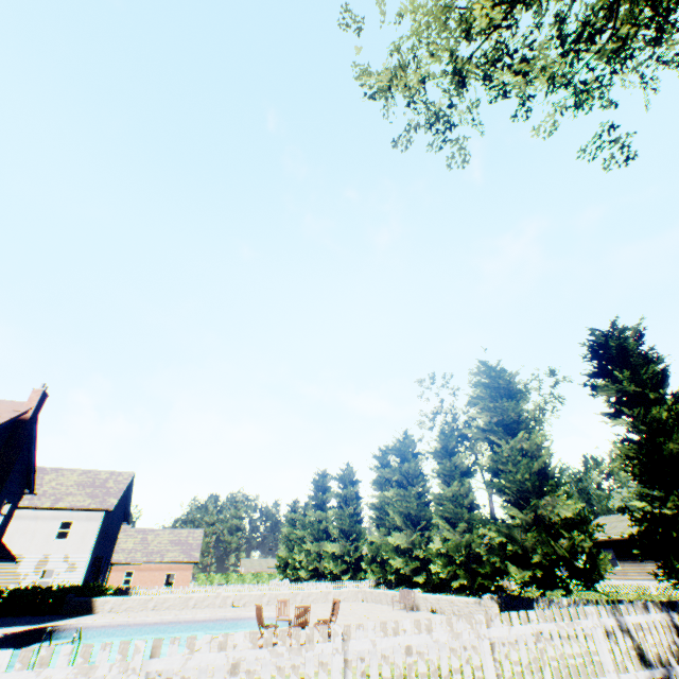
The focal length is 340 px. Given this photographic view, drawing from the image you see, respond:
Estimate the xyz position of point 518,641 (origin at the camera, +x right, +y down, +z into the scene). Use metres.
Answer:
(3.15, 5.32, 5.98)

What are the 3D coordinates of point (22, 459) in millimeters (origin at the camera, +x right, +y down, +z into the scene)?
(-20930, 7958, 22438)

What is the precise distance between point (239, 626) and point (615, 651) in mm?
20236

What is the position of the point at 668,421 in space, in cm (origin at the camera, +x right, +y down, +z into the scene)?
(1302, 325, 1342)

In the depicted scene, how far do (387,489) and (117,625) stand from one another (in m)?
20.8

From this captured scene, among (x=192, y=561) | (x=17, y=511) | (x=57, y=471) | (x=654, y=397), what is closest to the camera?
(x=654, y=397)

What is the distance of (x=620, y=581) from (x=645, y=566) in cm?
311

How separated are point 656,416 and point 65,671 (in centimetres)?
1828

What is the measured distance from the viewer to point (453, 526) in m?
22.5

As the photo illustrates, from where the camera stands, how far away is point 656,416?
13.3 metres

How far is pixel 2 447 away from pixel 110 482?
17.4 metres

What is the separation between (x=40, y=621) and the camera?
1839 cm

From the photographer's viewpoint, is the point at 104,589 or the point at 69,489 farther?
the point at 69,489

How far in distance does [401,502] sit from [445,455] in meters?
5.74

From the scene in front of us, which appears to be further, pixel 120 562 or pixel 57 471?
pixel 120 562

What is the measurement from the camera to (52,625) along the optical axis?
55.1ft

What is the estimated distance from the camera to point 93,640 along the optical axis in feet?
57.3

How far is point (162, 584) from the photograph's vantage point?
44594mm

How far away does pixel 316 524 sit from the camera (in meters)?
41.8

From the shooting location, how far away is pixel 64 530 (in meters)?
32.0

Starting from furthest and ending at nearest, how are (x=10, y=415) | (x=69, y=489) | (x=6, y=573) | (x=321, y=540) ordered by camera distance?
(x=321, y=540)
(x=69, y=489)
(x=6, y=573)
(x=10, y=415)

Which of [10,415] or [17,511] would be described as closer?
[10,415]

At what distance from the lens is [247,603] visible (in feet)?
79.5
